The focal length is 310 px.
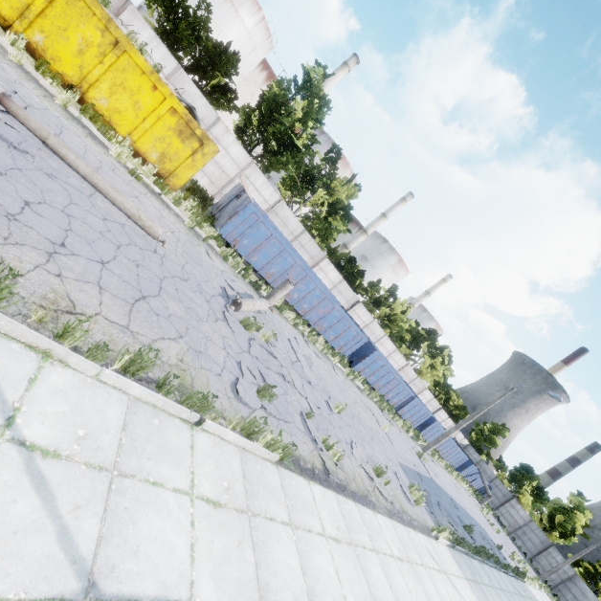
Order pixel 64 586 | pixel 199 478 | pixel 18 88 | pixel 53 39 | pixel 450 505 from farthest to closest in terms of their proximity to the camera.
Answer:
pixel 450 505 → pixel 53 39 → pixel 18 88 → pixel 199 478 → pixel 64 586

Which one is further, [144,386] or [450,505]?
[450,505]

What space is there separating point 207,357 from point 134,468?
2897 mm

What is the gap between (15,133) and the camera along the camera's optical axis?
5.67 m

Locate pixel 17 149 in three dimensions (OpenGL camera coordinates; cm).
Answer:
(-498, 266, -545)

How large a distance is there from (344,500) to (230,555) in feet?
13.4

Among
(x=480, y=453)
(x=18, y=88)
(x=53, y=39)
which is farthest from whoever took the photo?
(x=480, y=453)

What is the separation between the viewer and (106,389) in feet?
11.8

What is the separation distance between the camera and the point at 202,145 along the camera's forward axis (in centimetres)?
1176

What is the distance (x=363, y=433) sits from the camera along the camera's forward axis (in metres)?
12.3

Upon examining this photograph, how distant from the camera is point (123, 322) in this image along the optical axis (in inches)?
184

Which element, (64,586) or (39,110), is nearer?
(64,586)

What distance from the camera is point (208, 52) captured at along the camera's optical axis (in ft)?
70.4

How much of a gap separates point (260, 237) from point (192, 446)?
11.6 metres

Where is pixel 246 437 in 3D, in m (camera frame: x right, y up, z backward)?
(-0.92, -2.35, -5.24)

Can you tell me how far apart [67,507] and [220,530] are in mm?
1763

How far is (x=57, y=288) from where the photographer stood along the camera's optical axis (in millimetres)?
4039

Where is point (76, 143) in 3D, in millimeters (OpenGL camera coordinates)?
(-5704, 4005, -7859)

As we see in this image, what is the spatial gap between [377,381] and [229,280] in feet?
52.0

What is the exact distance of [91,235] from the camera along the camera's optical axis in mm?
5546

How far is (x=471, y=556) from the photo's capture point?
1331 centimetres

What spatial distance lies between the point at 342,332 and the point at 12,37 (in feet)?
58.0

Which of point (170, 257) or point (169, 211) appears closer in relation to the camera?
point (170, 257)
